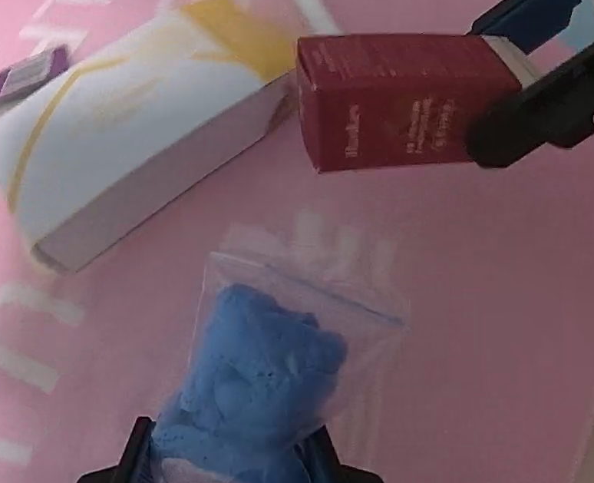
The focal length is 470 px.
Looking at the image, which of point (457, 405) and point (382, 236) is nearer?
point (457, 405)

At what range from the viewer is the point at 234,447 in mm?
94

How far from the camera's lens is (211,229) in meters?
0.179

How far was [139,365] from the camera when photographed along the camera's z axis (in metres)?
0.159

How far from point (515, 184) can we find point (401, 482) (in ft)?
0.441

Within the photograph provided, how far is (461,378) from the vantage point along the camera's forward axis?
0.164m

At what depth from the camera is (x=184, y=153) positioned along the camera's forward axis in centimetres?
16.2

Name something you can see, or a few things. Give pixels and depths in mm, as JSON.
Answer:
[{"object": "desk", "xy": [497, 337], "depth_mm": 171}]

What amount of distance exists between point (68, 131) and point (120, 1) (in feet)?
0.402

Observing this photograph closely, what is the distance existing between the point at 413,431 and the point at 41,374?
14.0cm

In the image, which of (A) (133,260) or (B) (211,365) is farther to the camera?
(A) (133,260)

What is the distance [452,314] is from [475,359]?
1.9cm

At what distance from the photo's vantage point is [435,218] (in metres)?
0.187

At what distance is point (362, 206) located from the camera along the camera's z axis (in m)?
0.186

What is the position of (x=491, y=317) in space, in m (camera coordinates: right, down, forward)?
(0.077, 0.027, 0.174)

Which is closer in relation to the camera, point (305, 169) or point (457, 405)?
point (457, 405)

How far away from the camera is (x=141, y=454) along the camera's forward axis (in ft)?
0.297

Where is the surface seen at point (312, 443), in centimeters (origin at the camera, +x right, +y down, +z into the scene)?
(0.4, 4.5, 9.9)
